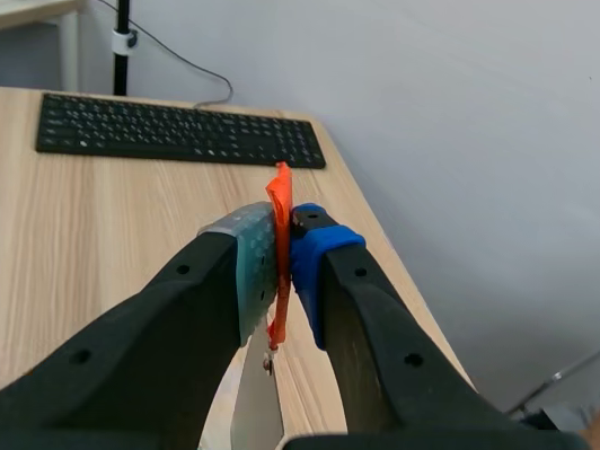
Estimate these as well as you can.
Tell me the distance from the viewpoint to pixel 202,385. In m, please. 0.094
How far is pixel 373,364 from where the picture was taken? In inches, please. 2.6
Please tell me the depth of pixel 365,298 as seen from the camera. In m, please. 0.081
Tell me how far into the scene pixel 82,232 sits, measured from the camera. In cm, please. 51.6
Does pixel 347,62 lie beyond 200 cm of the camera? Nope.
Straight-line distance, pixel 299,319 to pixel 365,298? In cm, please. 44.9
